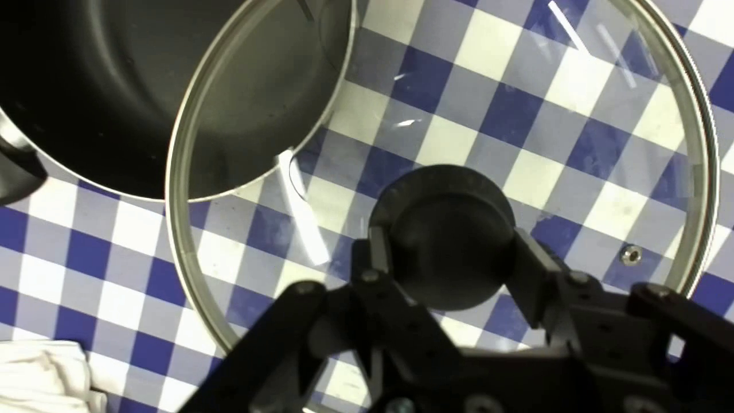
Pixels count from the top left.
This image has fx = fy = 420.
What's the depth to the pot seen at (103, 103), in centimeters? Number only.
35.0
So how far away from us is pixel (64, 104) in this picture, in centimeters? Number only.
32.6
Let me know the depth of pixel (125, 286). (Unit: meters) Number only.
0.417
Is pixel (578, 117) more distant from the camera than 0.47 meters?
no
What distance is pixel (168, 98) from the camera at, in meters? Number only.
0.359
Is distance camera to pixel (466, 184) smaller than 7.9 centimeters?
no
